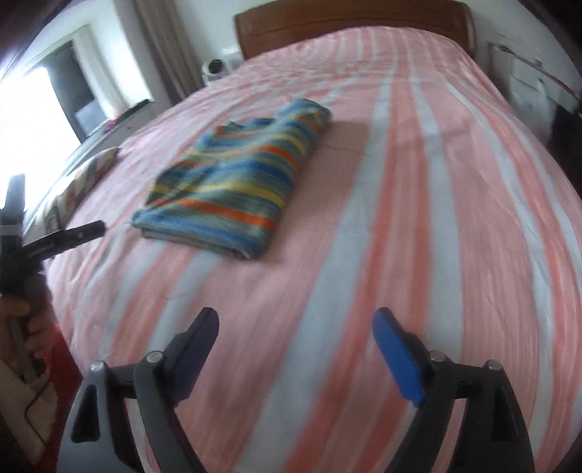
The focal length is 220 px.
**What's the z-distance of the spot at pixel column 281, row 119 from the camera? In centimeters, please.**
~27.2 centimeters

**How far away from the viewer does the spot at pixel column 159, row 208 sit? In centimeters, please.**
~21.4 centimeters

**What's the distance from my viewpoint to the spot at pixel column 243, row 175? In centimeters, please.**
~20.1 centimeters

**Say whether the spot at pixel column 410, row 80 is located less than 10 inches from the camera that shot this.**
No

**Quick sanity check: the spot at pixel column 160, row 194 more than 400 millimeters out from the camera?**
No

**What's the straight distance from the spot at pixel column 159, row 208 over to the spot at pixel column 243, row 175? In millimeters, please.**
~106 millimeters

